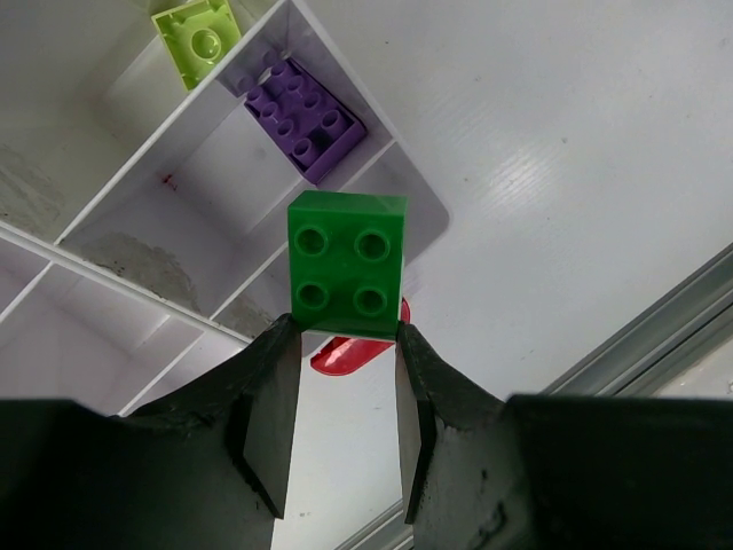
Would a stick that only spans the distance from the camera to the purple brick at <304, 119> be long enough to touch the small green brick at <345, 235> from the camera?
Answer:
Yes
In a top-to-bottom list of what's in the photo, would the small green brick at <345, 235> be placed after the purple brick at <304, 119>?
Answer:
Yes
